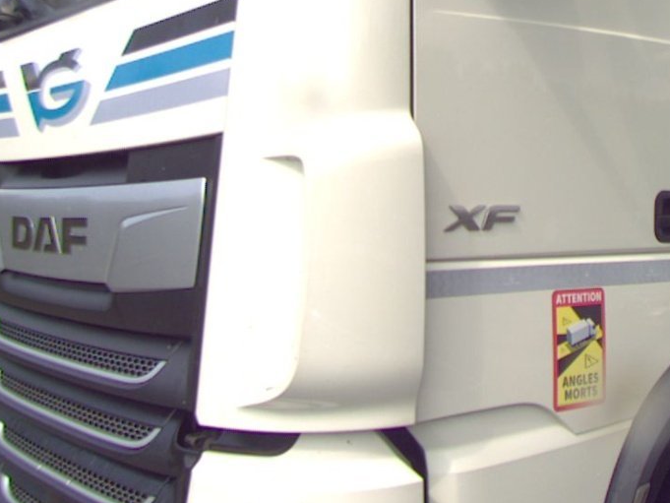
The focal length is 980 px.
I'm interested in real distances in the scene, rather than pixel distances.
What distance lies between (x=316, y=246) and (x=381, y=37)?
0.40 m

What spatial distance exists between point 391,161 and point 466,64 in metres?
0.33

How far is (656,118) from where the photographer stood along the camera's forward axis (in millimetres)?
2148

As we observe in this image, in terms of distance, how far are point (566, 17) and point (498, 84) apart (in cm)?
24

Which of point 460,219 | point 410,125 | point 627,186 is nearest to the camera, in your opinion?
point 460,219

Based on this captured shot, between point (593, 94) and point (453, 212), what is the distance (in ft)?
1.53

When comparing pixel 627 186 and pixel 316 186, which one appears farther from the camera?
pixel 627 186

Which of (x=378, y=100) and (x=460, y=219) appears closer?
(x=460, y=219)

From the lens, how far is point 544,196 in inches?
72.1

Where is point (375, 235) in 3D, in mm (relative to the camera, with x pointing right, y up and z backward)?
(79, 29, -1809)

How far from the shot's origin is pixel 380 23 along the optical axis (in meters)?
1.80

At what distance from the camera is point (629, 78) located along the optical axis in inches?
80.7

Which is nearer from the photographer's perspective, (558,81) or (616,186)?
(558,81)

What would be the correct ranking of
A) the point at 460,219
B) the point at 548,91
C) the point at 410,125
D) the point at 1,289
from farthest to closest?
the point at 1,289, the point at 410,125, the point at 548,91, the point at 460,219

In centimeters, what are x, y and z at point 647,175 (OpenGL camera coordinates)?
(73, 17, -220)

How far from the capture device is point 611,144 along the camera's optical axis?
6.34 ft

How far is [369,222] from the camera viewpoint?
5.93 ft

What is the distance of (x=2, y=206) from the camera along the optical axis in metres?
3.44

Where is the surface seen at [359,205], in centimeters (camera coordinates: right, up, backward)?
(5, 8, -182)

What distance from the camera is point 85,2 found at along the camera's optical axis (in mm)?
2813

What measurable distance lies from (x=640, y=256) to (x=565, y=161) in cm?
52

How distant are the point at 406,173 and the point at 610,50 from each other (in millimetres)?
489

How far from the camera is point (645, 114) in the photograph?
7.09ft
